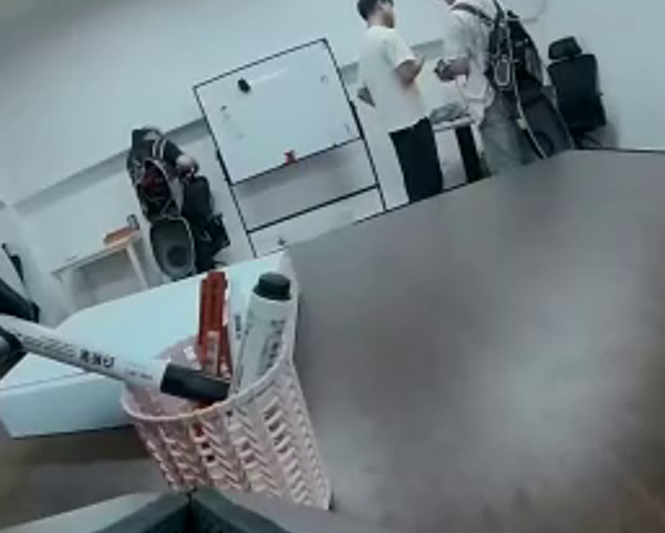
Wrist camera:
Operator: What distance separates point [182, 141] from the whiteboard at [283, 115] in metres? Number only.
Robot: 0.91
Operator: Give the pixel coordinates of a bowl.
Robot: No bowl in view.
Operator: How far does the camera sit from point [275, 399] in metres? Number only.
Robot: 0.16
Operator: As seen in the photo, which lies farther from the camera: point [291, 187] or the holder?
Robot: point [291, 187]
